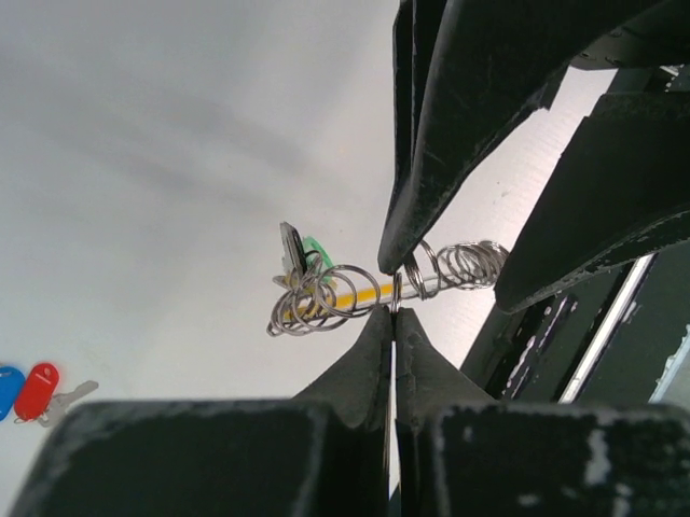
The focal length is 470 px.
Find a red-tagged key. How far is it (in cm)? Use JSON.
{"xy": [42, 379], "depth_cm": 34.7}
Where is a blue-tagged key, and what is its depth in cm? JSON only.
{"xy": [8, 379], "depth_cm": 34.3}
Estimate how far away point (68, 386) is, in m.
0.353
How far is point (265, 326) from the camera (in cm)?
36.0
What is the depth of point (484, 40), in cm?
7.1
